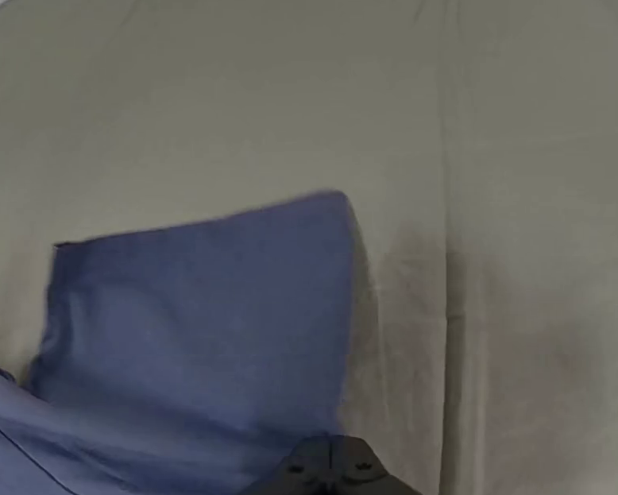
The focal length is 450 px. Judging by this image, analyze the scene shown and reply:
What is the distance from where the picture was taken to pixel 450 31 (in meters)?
0.315

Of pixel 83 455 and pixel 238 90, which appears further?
pixel 238 90

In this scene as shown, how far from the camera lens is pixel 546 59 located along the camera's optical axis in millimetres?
279

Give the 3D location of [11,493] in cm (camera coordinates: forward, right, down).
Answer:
(18.6, -16.3, 13.1)

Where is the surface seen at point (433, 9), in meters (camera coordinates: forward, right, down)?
(0.339, 0.103, -0.203)

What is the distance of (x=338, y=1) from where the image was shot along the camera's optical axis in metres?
0.373

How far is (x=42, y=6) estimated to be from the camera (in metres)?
0.588

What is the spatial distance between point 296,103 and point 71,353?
21.3 centimetres

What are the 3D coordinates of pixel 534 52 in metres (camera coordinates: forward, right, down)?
(0.285, 0.165, -0.145)

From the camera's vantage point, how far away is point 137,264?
24.6 centimetres

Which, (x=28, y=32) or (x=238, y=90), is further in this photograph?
(x=28, y=32)

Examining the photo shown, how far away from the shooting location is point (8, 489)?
188 mm

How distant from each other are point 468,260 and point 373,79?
0.155 meters

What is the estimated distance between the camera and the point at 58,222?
11.27 inches

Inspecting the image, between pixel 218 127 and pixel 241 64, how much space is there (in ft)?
0.244

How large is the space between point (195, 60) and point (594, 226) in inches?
12.89

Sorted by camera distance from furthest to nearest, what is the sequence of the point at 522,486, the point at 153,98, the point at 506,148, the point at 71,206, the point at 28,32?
the point at 28,32 → the point at 153,98 → the point at 71,206 → the point at 506,148 → the point at 522,486

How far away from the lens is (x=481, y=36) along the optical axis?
0.305 metres

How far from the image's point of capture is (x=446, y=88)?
280 millimetres

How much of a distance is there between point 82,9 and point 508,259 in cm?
61.7

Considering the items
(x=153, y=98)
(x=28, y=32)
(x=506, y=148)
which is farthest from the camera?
(x=28, y=32)

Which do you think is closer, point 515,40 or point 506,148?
point 506,148

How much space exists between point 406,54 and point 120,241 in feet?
0.778
